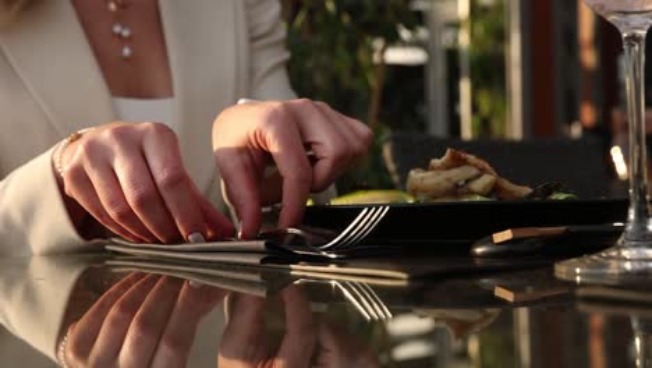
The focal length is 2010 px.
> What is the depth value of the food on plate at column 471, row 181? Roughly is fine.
approx. 1.8 m
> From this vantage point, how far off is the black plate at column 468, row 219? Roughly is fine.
approx. 1.7 m
